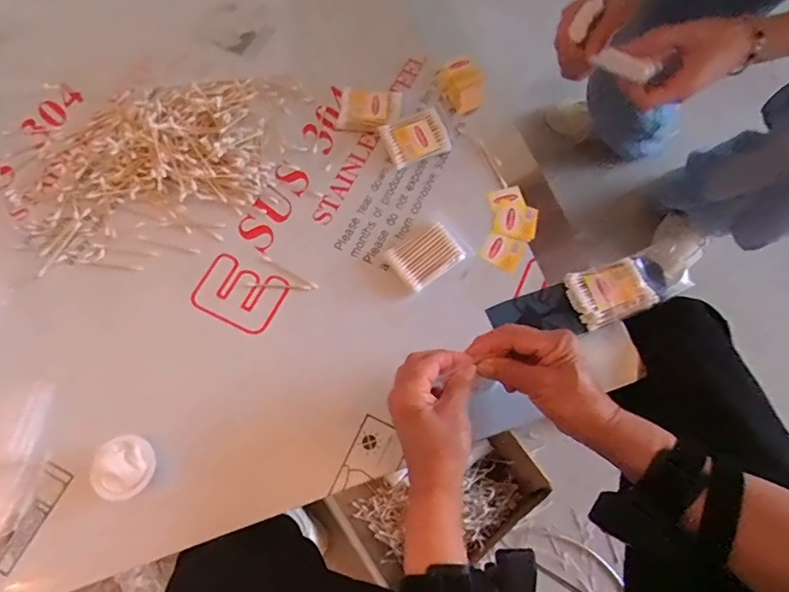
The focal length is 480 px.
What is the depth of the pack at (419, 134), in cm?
58.6
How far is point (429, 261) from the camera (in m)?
0.523
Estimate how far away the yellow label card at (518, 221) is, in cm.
55.4
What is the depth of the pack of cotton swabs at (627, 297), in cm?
52.5
